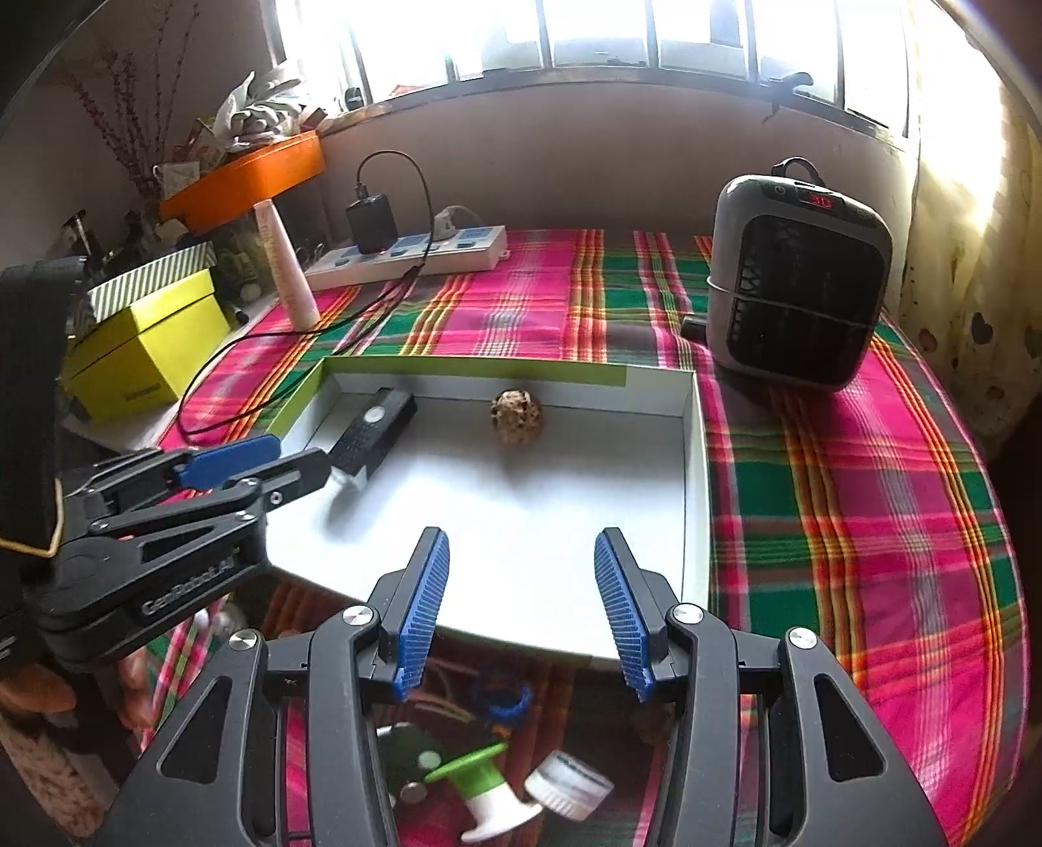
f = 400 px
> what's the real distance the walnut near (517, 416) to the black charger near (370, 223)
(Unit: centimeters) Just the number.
34.4
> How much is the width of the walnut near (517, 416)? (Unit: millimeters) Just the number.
27
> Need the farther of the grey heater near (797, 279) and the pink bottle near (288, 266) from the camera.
pink bottle
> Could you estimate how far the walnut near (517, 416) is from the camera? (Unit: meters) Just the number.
0.204
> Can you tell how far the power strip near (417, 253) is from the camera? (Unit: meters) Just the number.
0.393
